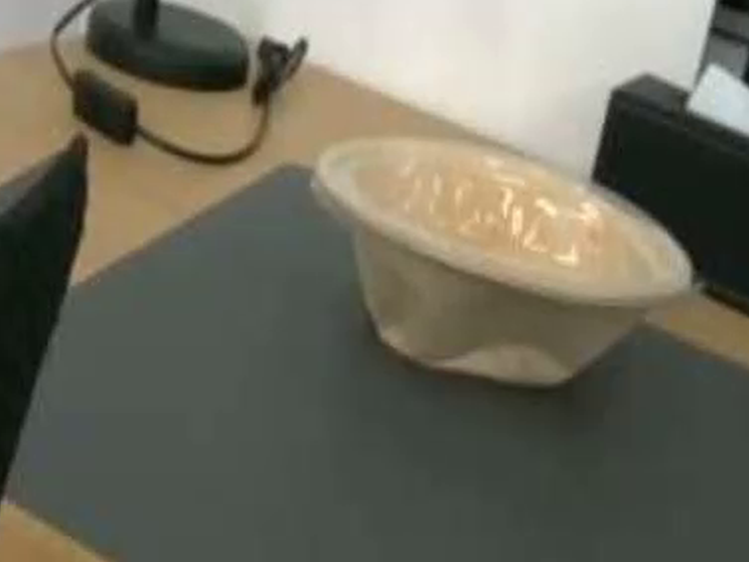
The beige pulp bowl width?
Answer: 16.3 centimetres
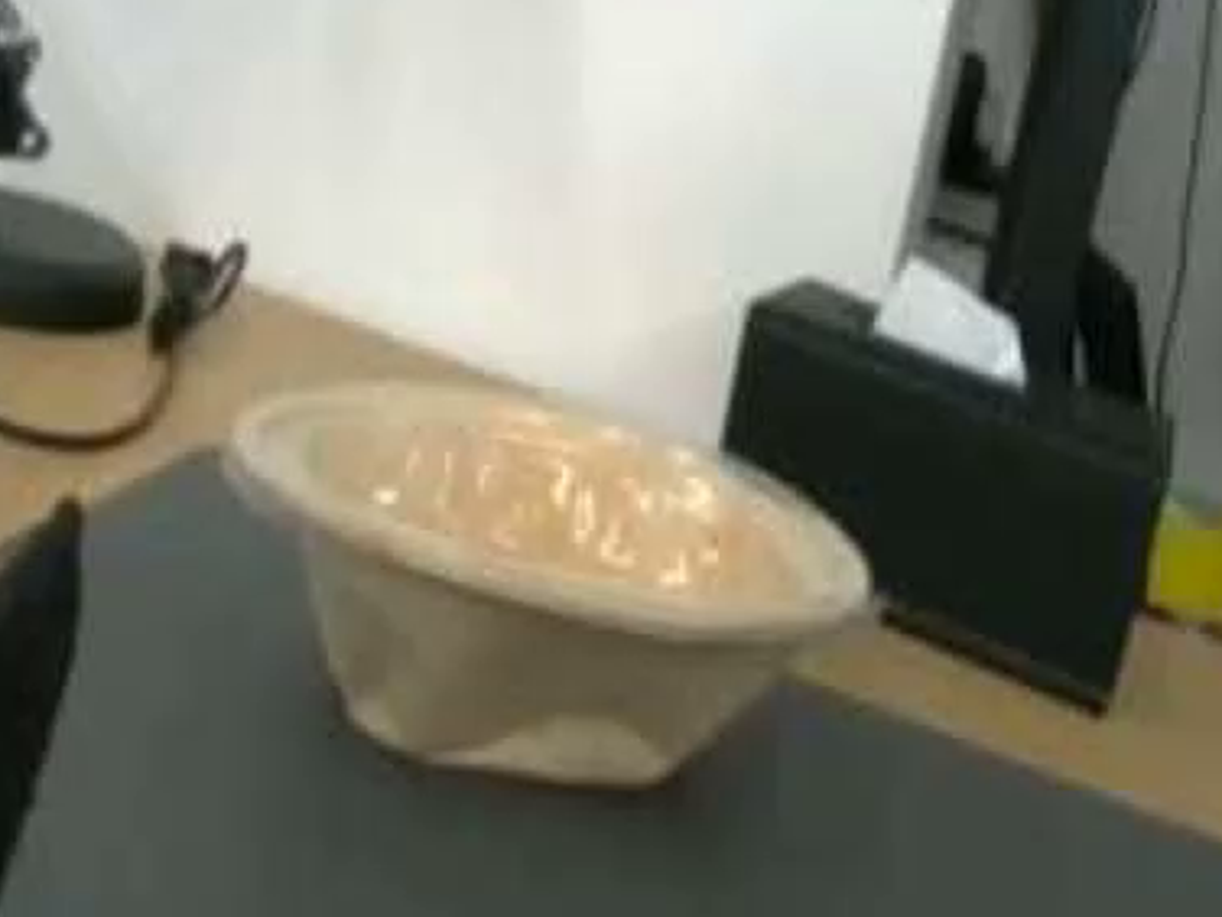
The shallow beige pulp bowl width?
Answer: 16.0 centimetres
